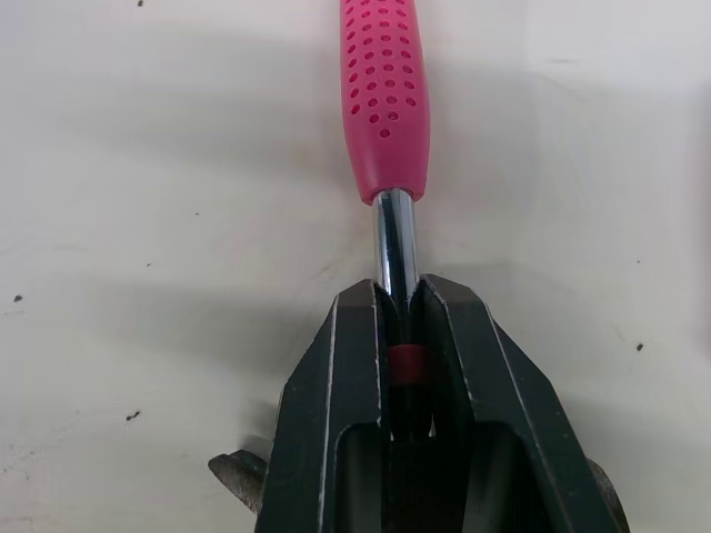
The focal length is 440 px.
### how far the surface at column 296, row 100 from the surface at column 131, row 354
7.9 cm

### nearer the camera? the surface at column 296, row 100 or the surface at column 89, row 392
The surface at column 89, row 392

### Tell me the distance between the surface at column 488, row 268 and the surface at column 487, row 173.
2.6 cm

### What's the camera's distance to the surface at column 634, row 396?
9.4 cm

### Tell me the distance from the camera to the surface at column 131, row 354.
10.0 cm

### What's the length of the vector from the surface at column 89, row 392 to the surface at column 383, row 258?
7.3 cm

### Check: the surface at column 488, row 268 nearer than 6 cm to camera? Reply YES or NO.
NO

